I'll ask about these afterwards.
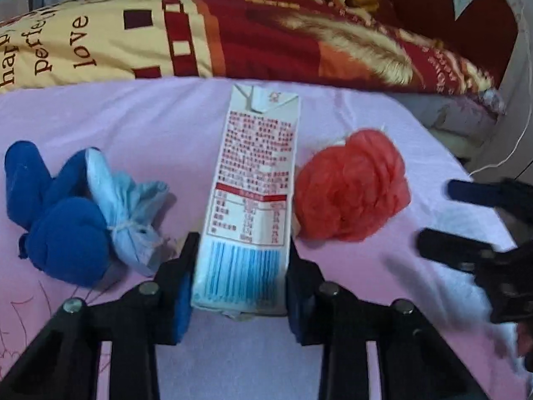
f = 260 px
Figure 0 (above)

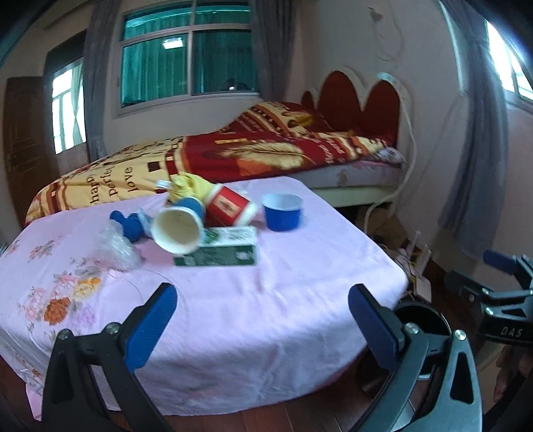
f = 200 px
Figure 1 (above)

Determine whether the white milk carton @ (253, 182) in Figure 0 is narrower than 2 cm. No.
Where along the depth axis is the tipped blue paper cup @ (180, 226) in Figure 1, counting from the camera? 26.6 cm.
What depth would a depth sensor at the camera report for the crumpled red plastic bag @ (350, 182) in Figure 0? 14.0 cm.
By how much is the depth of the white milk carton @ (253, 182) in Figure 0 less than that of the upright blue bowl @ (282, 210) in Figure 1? 24.4 cm.
